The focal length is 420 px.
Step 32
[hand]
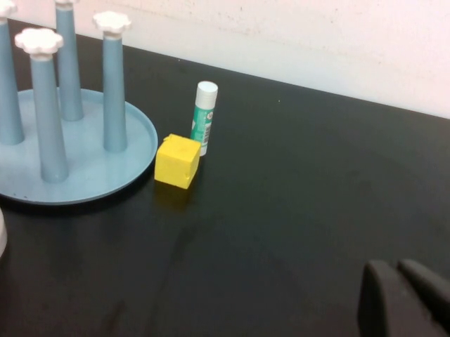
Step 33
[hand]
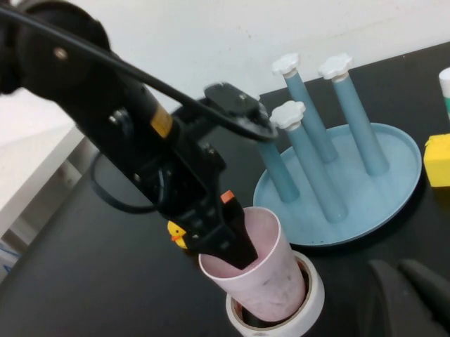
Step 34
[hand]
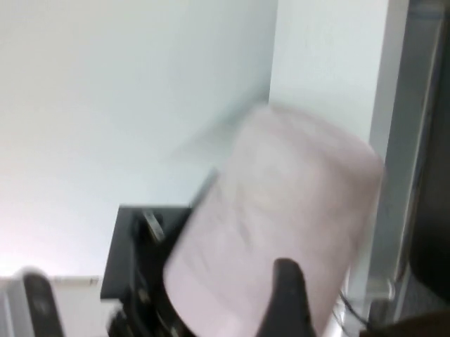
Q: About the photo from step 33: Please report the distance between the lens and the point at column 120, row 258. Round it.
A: 0.57m
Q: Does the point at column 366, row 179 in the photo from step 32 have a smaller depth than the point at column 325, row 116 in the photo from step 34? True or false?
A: True
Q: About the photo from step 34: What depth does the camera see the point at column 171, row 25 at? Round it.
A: 1.09m
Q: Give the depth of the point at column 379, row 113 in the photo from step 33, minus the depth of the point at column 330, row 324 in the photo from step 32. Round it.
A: 0.20m
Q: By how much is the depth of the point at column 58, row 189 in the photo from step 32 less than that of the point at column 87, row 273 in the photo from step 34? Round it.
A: 0.85m
